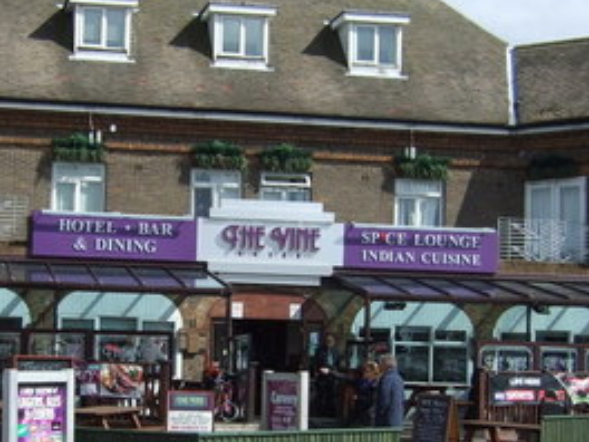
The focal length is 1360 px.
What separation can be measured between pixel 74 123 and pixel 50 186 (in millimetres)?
1495

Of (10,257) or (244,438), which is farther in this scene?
(10,257)

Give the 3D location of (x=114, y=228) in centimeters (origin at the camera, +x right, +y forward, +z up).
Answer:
(-379, 2849, -16)

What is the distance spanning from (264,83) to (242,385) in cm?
810

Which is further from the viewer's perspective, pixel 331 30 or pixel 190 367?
pixel 331 30

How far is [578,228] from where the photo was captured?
32.0m

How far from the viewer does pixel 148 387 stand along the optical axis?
21.5 metres

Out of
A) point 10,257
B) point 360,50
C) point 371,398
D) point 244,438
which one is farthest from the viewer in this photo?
point 360,50

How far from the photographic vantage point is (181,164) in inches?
1210

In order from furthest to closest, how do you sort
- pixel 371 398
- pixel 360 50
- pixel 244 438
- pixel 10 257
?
pixel 360 50
pixel 10 257
pixel 371 398
pixel 244 438

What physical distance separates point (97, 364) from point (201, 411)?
8.37ft

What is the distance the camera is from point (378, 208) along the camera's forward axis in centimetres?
3177

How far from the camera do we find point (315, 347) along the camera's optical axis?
98.7ft

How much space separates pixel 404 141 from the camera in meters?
32.0

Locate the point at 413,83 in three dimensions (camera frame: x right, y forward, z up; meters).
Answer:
(2.87, 33.35, 3.31)

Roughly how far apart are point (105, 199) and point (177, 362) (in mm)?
4295

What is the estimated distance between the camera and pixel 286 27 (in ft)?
112

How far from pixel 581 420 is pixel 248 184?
12.7 meters

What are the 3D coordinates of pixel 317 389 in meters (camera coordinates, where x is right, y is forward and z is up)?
(0.49, 28.47, -3.54)

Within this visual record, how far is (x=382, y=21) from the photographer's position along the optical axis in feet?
110

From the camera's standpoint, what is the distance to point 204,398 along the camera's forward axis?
19.8 meters

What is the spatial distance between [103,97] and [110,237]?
369 centimetres
